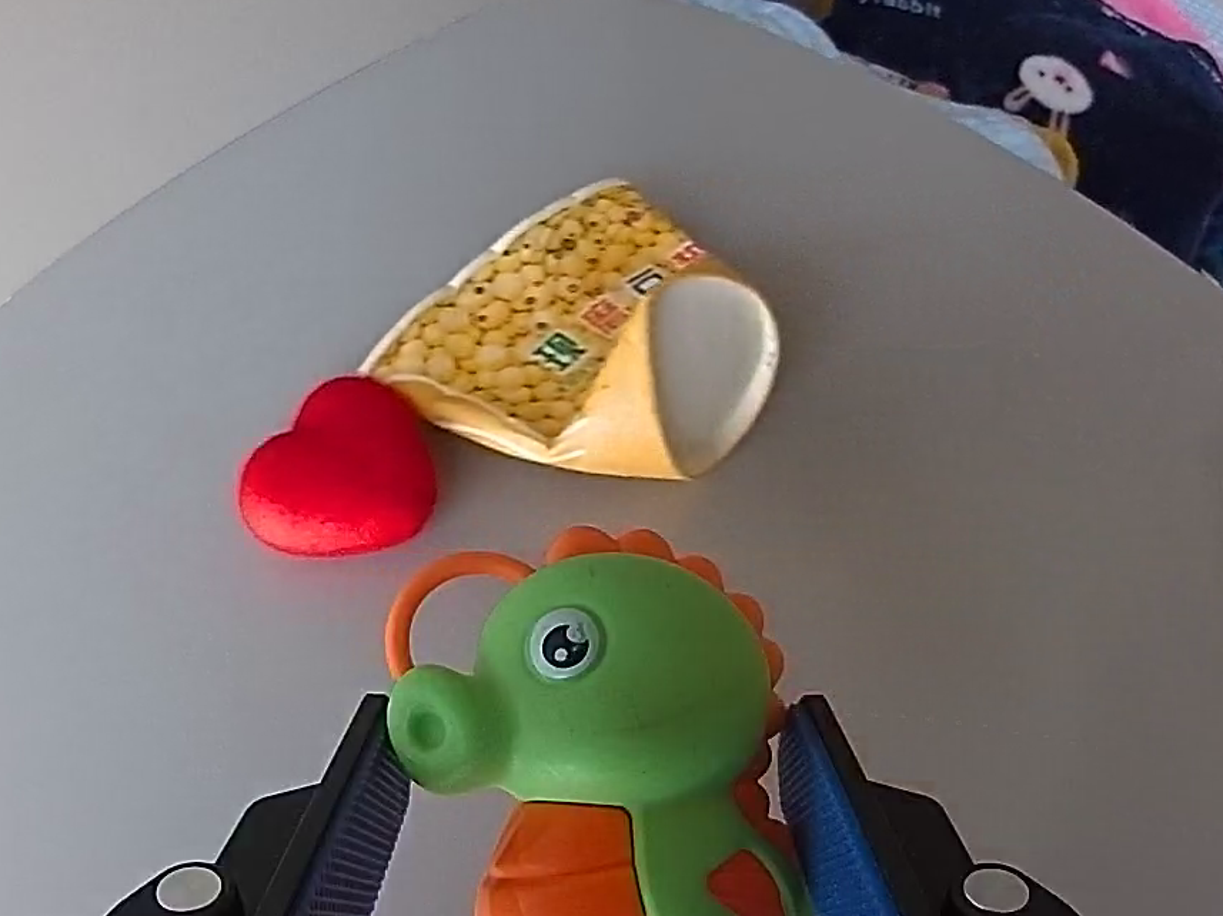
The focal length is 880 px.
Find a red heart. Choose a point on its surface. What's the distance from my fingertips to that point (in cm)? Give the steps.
Where the fingertips would meet: at (597, 751), depth ≈ 13.1 cm
Red heart: at (338, 471), depth ≈ 19.4 cm
Ahead = object depth - fingertip depth = 19.4 - 13.1 = 6.3 cm
Right of the fingertips ≈ -5.9 cm
Down from the fingertips ≈ -4.6 cm
Straight-line distance = √(ahead² + right² + down²) = √(6.3² + (-5.9)² + (-4.6)²) = 9.8 cm
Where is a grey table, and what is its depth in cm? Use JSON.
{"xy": [952, 471], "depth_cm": 22.7}
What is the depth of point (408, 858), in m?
0.172
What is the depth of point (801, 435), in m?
0.231
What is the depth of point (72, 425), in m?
0.225
